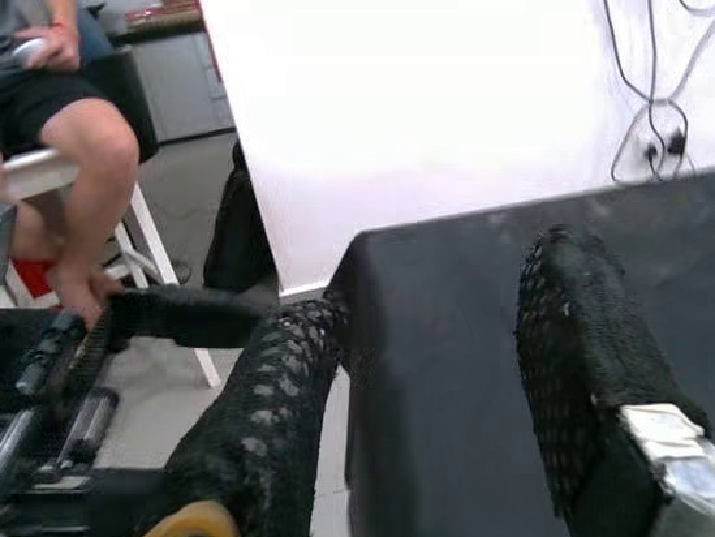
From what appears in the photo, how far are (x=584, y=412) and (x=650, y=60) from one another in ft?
3.666

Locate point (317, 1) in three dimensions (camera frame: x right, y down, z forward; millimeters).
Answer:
(-69, -468, 934)

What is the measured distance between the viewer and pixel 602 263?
77 millimetres

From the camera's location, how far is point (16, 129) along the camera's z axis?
101.2 centimetres

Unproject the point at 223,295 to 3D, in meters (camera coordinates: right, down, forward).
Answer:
(-0.054, 0.011, 0.218)

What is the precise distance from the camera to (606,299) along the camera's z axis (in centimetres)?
6.9

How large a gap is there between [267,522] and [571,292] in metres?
0.049

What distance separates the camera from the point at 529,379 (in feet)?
0.272

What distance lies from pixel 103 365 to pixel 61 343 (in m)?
0.021

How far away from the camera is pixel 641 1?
930 mm

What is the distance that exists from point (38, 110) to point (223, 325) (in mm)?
1013

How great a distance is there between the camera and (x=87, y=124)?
99.6 cm

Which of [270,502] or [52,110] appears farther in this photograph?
[52,110]

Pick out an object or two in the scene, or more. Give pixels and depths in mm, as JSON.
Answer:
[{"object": "seated person", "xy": [51, 90], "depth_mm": 1016}]

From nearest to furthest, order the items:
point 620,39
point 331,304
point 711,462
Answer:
point 711,462, point 331,304, point 620,39

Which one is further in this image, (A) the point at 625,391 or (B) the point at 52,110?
(B) the point at 52,110

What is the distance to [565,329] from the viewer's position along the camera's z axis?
6.9 centimetres

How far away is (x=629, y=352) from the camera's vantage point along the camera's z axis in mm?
62
